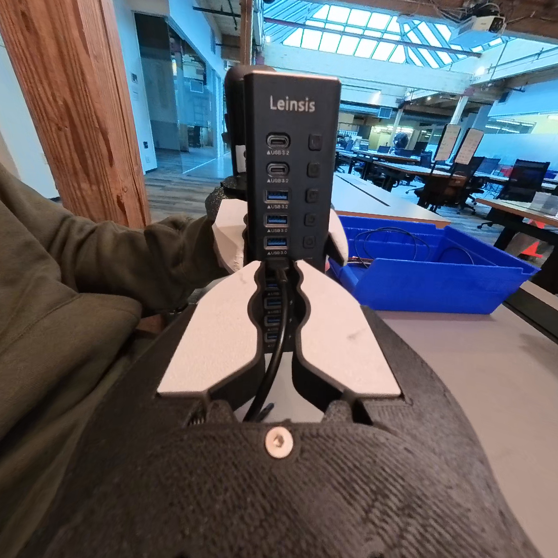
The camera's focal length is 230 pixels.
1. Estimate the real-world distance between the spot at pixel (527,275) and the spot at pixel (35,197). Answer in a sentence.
As the crow flies, the spot at pixel (527,275) to the spot at pixel (35,197) is 70.8 centimetres.
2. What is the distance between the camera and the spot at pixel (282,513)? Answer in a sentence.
From where the picture was taken, the spot at pixel (282,513) is about 4.1 centimetres away.
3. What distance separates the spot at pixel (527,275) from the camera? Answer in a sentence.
The z-distance from the camera to the spot at pixel (527,275) is 37.3 centimetres.
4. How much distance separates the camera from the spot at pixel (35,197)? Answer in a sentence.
Looking through the camera, the spot at pixel (35,197) is about 29.0 centimetres away.
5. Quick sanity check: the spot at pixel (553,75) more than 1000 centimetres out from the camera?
No.
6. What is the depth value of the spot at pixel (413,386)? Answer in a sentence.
The scene depth at the spot at pixel (413,386) is 6.5 centimetres.
